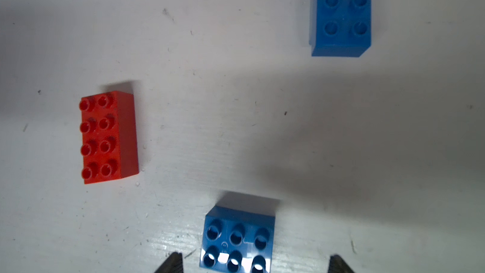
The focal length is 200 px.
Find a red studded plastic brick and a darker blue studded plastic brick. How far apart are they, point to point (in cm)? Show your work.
Red studded plastic brick: at (108, 150), depth ≈ 14.4 cm
Darker blue studded plastic brick: at (238, 232), depth ≈ 13.3 cm
Difference across the image ≈ 10.6 cm
Depth difference = 14.4 - 13.3 = 1.1 cm
Straight-line distance = √(difference across the image² + depth difference²) = √(10.6² + 1.1²) = 10.7 cm
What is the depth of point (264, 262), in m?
0.134
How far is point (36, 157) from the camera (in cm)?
17.8
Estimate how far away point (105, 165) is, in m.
0.145
